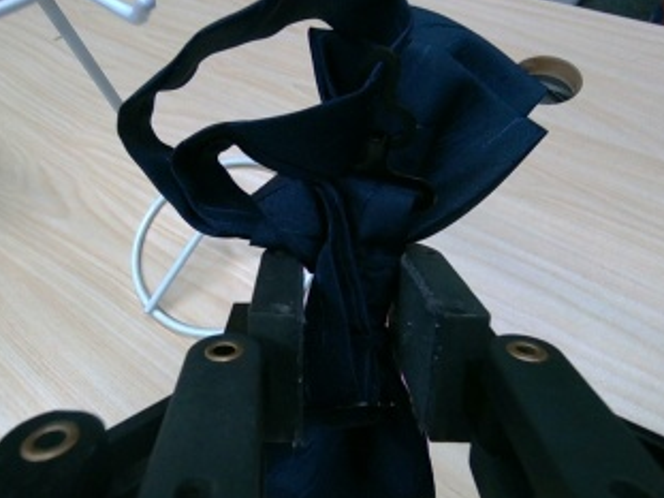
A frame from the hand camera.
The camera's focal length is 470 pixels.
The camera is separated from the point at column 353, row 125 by 9.0cm.
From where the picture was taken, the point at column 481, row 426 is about 7.4cm away.
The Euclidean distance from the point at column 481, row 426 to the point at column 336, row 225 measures 4.4cm.
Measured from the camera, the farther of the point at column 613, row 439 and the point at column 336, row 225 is the point at column 336, row 225.
